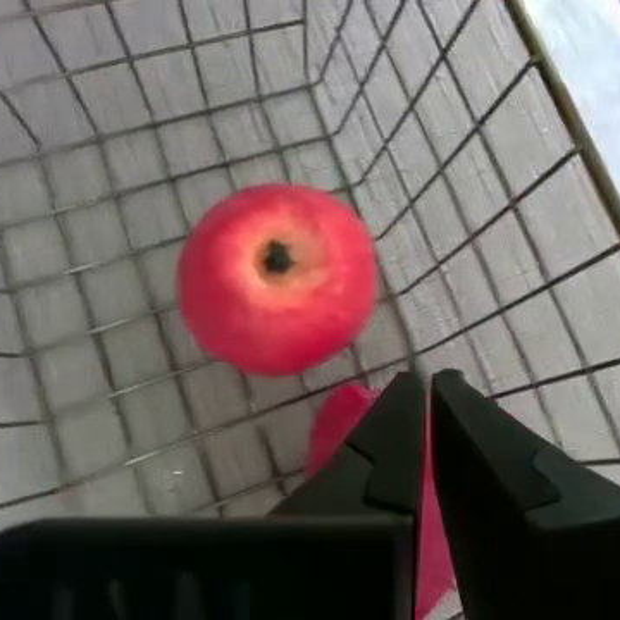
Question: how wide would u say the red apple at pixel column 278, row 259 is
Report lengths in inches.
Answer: 2.6 in

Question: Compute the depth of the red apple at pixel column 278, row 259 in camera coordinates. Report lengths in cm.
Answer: 18.3 cm

